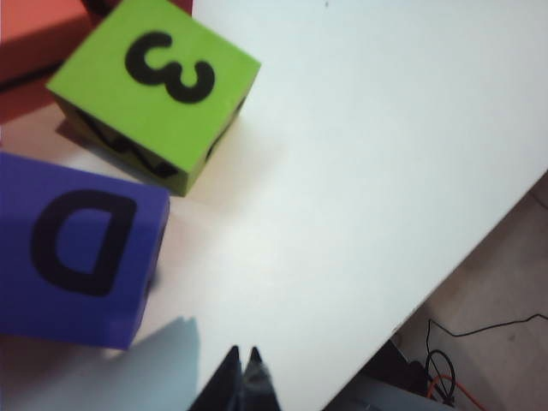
The gripper backs away from the green block at pixel (152,87) by moving to the right.
To get the orange block at pixel (40,32) to the position of the green block at pixel (152,87), move it in camera terms 1.3 in to the right, 0.6 in down and 0.2 in forward.
